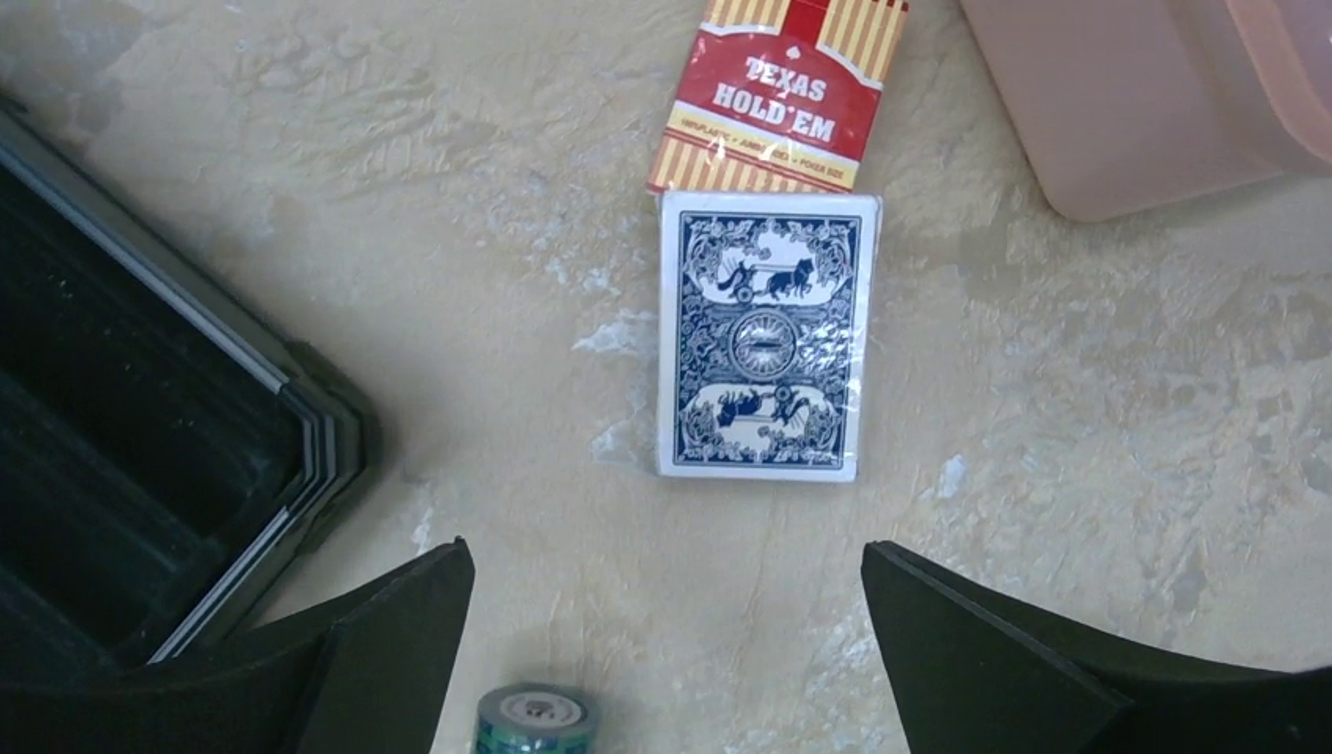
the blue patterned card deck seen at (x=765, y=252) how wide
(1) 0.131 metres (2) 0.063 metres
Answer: (2) 0.063 metres
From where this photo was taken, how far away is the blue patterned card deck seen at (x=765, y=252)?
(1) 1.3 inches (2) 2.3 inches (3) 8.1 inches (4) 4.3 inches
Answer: (3) 8.1 inches
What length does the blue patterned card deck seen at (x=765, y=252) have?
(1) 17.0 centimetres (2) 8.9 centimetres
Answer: (2) 8.9 centimetres
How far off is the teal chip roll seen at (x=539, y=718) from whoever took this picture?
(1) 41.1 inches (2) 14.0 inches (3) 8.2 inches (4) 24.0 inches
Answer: (3) 8.2 inches
